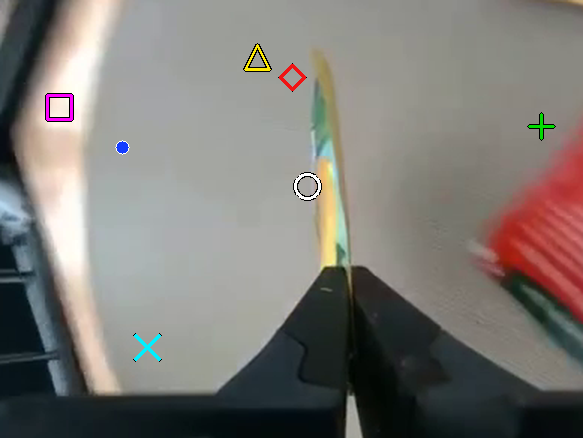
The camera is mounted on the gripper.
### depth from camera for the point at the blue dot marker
33.0 cm.

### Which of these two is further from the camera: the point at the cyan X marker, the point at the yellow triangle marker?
The point at the cyan X marker.

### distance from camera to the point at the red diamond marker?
22.0 cm.

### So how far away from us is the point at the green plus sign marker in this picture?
14.2 cm.

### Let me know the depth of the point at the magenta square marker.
41.7 cm.

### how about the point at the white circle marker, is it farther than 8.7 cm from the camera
Yes.

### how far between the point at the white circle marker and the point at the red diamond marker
5.2 cm.

